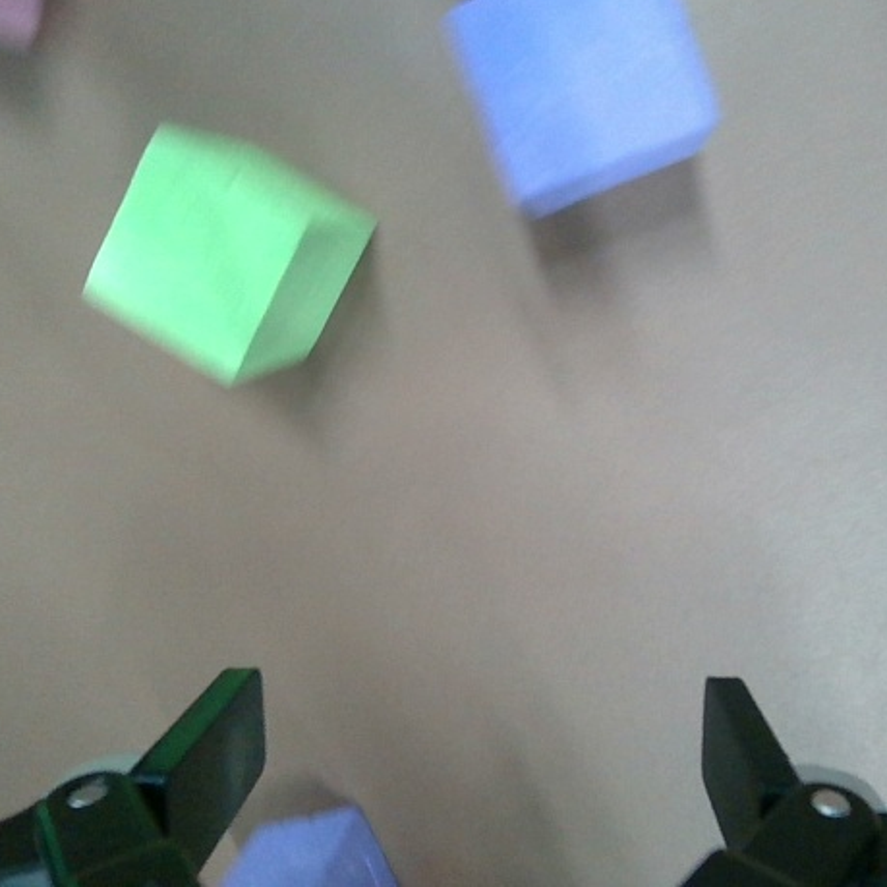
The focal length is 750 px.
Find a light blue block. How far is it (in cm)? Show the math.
Location: (578, 57)
Edges: (479, 112), (693, 34)
Size in the image = sqrt((693 - 479)^2 + (112 - 34)^2) = 228 px
Real size: about 6.4 cm
Distance from the camera = focal length * real size / size in the image = 750 * 6.4 / 228 = 21.1 cm
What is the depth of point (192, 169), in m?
0.238
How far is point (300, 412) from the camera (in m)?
0.314
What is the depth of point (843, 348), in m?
0.275
